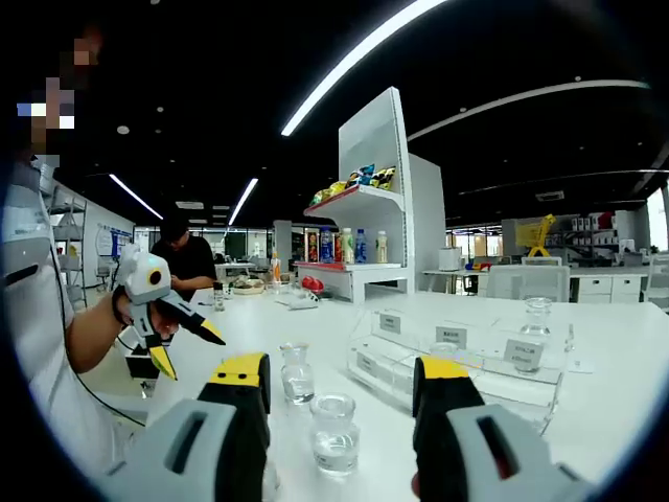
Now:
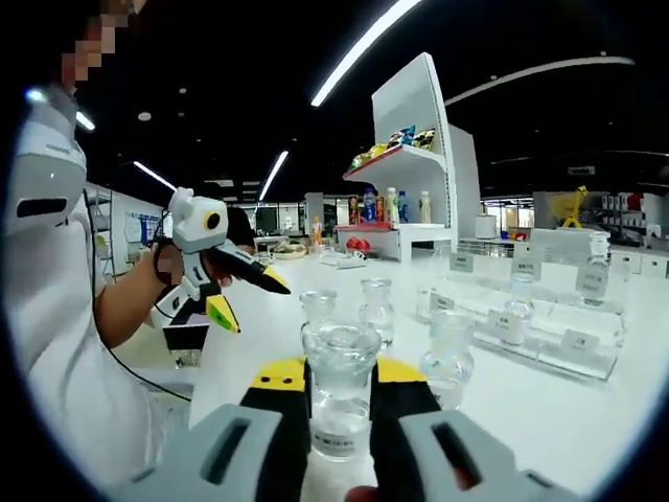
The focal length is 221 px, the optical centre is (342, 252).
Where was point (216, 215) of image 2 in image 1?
[158, 273]
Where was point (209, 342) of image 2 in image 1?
[160, 379]
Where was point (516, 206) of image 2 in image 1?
[485, 234]
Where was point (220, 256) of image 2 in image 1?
[165, 306]
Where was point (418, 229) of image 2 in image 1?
[372, 270]
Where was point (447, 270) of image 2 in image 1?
[378, 328]
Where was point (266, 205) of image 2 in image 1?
[235, 230]
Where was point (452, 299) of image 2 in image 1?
[374, 360]
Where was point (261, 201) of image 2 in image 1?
[231, 226]
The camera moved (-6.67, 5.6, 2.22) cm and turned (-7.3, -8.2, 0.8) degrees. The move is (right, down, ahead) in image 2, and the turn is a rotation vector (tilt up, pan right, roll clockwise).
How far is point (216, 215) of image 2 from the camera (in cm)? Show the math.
In image 1: (158, 273)
Lens distortion: too large to triangulate
Estimated depth: about 25.9 cm
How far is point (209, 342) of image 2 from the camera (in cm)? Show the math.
In image 1: (160, 379)
Lens distortion: too large to triangulate
Estimated depth: about 27.1 cm
